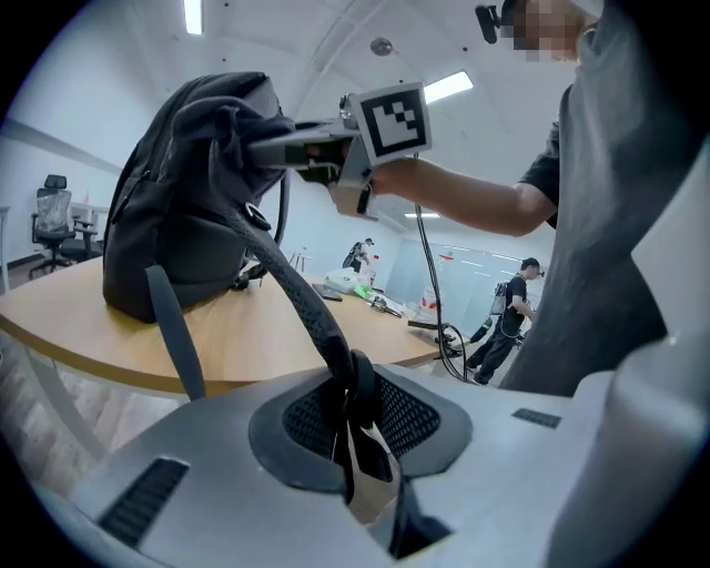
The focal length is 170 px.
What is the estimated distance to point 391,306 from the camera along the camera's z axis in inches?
27.39

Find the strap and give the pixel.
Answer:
(305, 305)

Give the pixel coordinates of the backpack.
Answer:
(166, 233)

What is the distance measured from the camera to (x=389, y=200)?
217.01 inches

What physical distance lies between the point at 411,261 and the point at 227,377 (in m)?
6.480

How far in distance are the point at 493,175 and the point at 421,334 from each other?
4428mm

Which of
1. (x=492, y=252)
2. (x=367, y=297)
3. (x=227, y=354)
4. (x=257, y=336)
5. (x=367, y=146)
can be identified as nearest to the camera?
(x=367, y=146)

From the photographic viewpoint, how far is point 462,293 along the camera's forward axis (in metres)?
4.595

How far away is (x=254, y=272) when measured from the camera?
45.2cm

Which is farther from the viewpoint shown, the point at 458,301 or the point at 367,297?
the point at 458,301

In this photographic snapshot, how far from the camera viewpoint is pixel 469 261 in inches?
178.78

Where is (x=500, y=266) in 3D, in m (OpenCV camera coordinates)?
(4.087, -0.460, 3.862)

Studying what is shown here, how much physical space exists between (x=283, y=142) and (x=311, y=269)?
5.121 metres

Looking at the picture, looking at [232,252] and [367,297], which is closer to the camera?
[232,252]

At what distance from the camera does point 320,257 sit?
5.145m

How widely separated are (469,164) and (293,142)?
444.3cm

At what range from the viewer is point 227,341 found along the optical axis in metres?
0.203

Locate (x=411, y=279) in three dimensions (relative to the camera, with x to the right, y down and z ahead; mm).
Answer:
(2040, -151, 6023)

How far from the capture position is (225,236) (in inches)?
9.68
